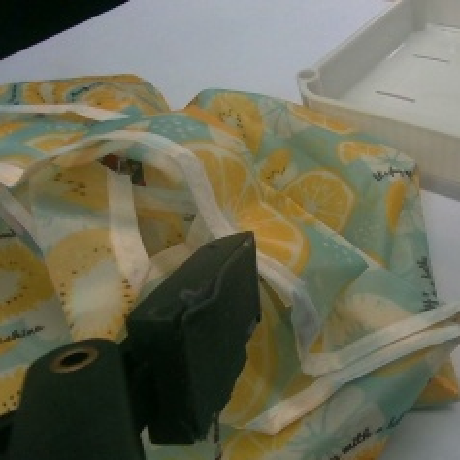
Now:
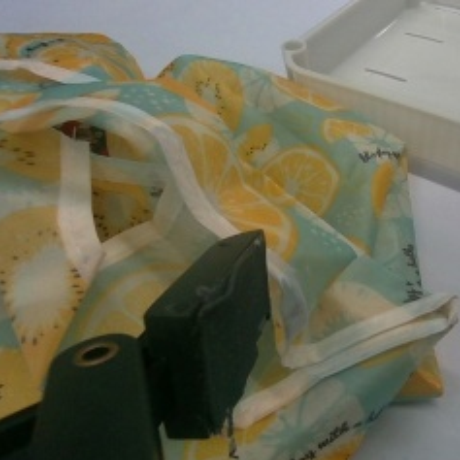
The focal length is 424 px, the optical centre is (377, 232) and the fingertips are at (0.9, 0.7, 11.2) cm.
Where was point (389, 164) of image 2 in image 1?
[401, 181]
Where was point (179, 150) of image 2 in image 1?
[200, 173]
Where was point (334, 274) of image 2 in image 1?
[345, 284]
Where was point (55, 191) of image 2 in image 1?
[105, 215]
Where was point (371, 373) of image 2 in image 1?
[391, 381]
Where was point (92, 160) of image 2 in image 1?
[133, 190]
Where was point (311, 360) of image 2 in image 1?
[332, 367]
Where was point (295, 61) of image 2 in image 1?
[309, 88]
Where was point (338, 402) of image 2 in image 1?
[360, 409]
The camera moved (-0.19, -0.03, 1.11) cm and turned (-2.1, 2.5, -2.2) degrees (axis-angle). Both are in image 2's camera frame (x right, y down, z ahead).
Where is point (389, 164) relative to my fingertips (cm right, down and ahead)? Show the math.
Same point in image 1: (401, 181)
Lens distortion: small
With the camera's turn undone = (401, 181) rotated by (2.1, -2.5, 2.2) degrees = (385, 166)
Parallax in x = 385 − 389 = -4 px, too small to triangulate
Depth by eye ≈ 21.8 cm
Right of the camera = (x − centre x) × depth ÷ focal length = (389 − 377) × 21.8 ÷ 424 = 0.6 cm
Down from the camera = (y − centre y) × depth ÷ focal length = (164 − 232) × 21.8 ÷ 424 = -3.5 cm
From the fingertips = (right, down, depth) − fingertips = (0.6, -3.5, 21.8) − (0.9, 0.7, 11.2) = (-0.3, -4.2, 10.6) cm
Between the fingers? no
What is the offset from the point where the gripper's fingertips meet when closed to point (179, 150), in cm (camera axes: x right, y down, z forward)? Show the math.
Same point in image 1: (200, 173)
Lens distortion: small
With the camera's turn undone = (200, 173) rotated by (2.1, -2.5, 2.2) degrees = (179, 148)
Parallax in y = 148 − 150 = -2 px, too small to triangulate
Depth by eye ≈ 13.6 cm
Right of the camera = (x − centre x) × depth ÷ focal length = (179 − 377) × 13.6 ÷ 424 = -6.4 cm
Down from the camera = (y − centre y) × depth ÷ focal length = (150 − 232) × 13.6 ÷ 424 = -2.6 cm
From the fingertips = (right, down, depth) − fingertips = (-6.4, -2.6, 13.6) − (0.9, 0.7, 11.2) = (-7.3, -3.3, 2.4) cm
Between the fingers? no
